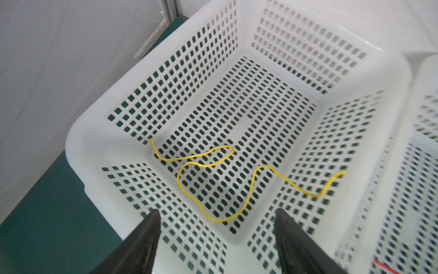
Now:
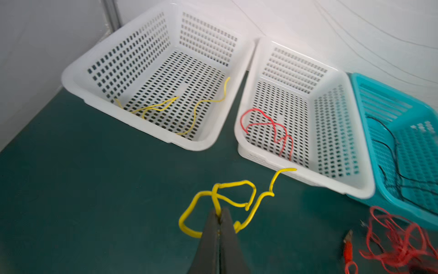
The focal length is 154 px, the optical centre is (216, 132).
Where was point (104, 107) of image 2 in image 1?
[108, 208]
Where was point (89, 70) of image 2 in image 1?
[112, 116]
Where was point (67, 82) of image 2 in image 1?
[71, 149]
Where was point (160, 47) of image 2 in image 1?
[221, 56]
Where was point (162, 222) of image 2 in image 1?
out of view
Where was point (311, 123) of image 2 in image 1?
out of view
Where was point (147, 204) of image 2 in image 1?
out of view
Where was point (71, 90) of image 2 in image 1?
[73, 163]
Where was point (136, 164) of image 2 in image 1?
hidden
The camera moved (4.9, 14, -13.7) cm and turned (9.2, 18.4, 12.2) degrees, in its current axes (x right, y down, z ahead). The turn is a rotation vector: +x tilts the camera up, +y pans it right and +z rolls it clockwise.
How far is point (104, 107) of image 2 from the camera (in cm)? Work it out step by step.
Match in image 1: (108, 208)
Lens distortion: small, but non-square pixels can throw off triangulation
Depth by eye ≈ 22.7 cm
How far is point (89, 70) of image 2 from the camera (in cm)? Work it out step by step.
Match in image 1: (112, 116)
Lens distortion: small, but non-square pixels can throw off triangulation
Depth by eye ≈ 27.0 cm
